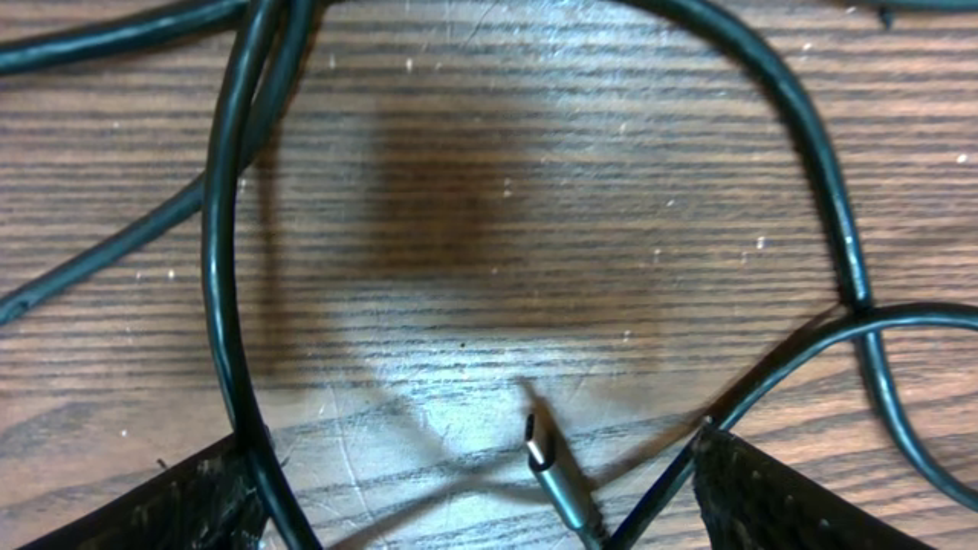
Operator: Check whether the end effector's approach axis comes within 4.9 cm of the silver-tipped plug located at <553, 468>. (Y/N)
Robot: Y
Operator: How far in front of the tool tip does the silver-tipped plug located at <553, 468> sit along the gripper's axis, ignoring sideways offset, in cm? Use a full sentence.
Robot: Ignoring sideways offset, the silver-tipped plug located at <553, 468> is ahead of the fingertips along the gripper's axis by 1.3 cm.
